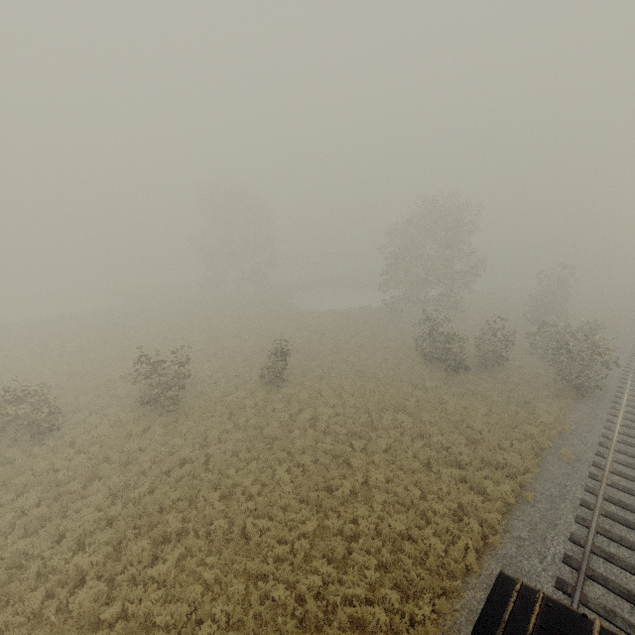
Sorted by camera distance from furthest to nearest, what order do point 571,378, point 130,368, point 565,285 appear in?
point 565,285 → point 130,368 → point 571,378

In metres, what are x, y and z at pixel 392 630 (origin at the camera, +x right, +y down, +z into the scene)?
(1.97, 8.24, 8.36)

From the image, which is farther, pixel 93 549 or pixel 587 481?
pixel 587 481

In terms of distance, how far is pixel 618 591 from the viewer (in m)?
8.70

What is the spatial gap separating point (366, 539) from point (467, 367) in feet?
53.0

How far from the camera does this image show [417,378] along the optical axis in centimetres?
2294

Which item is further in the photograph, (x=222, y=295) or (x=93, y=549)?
(x=222, y=295)

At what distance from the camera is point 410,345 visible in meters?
30.1

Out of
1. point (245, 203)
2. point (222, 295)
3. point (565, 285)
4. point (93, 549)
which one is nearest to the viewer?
point (93, 549)

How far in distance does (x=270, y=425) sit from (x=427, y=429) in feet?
27.5

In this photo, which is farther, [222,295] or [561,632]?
[222,295]

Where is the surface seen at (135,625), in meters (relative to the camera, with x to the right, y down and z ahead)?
(-4.52, 7.64, 7.88)

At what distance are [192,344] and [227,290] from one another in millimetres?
31747

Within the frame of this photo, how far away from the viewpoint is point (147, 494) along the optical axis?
12070mm

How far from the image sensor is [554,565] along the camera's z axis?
31.0ft

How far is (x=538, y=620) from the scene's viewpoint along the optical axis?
12.4 feet

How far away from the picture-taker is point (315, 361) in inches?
1004

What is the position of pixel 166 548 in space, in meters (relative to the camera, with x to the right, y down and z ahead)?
(-4.80, 7.31, 10.06)

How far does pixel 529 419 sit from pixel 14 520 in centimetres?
2310
